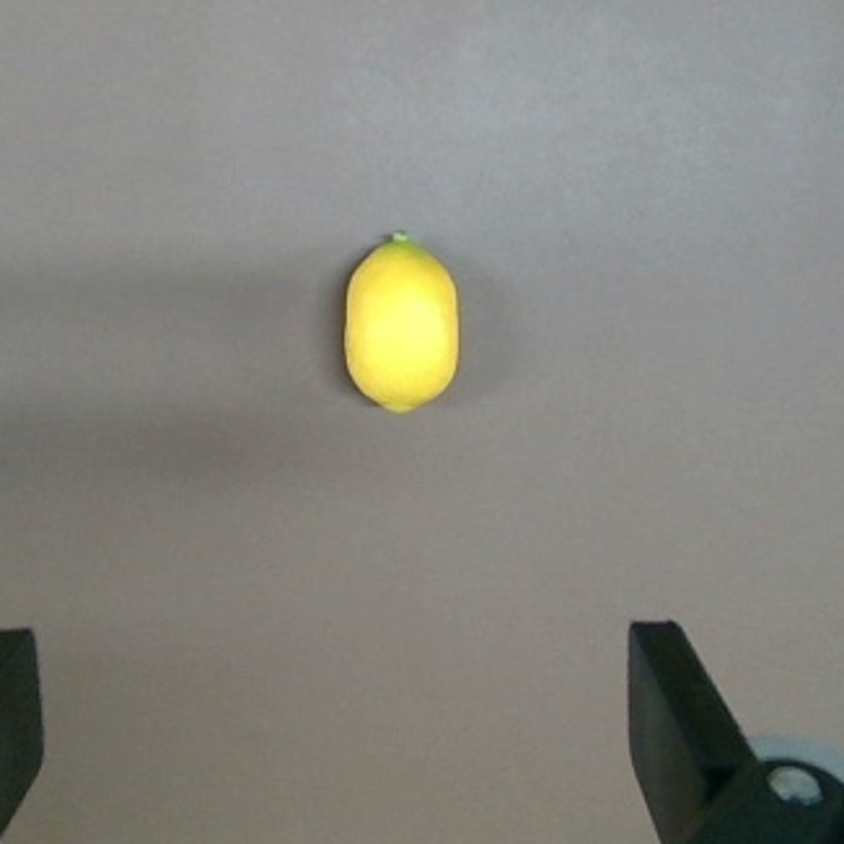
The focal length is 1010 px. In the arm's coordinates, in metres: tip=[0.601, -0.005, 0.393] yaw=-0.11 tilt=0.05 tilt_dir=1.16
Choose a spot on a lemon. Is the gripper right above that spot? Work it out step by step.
Lemon: at (399, 301)
Spot straight below the gripper: (366, 343)
Offset right in the image ≈ 0.017 m
Offset up in the image ≈ 0.022 m
Image right, in the arm's axes = (cos(yaw), sin(yaw)) = (cos(-0.11), sin(-0.11)) = (0.994, -0.110)
Image up, in the arm's axes = (-sin(yaw), cos(yaw)) = (0.110, 0.994)
Move = offset right × image right + offset up × image up = 0.017 × (0.994, -0.110) + 0.022 × (0.110, 0.994) = (0.019, 0.020) m
Target = tip + move = (0.601, -0.005) + (0.019, 0.020) = (0.620, 0.015) m
Distance to move = √(0.019² + 0.020²) = 0.028 m
Lined up (within 0.02 m)? 0.028 ≥ 0.02, so no
